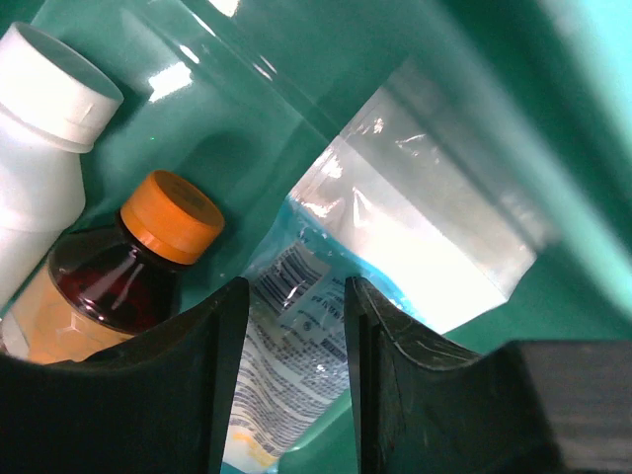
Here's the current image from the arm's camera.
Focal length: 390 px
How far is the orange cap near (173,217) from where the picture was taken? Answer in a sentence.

The depth of the orange cap near (173,217) is 11cm.

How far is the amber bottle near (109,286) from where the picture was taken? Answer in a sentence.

The depth of the amber bottle near (109,286) is 12cm.

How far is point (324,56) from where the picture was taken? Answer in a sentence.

The depth of point (324,56) is 13cm.

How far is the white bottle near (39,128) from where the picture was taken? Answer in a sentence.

The depth of the white bottle near (39,128) is 10cm.

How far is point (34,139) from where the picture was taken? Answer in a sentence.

The depth of point (34,139) is 10cm.

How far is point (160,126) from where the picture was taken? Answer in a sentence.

The depth of point (160,126) is 14cm.

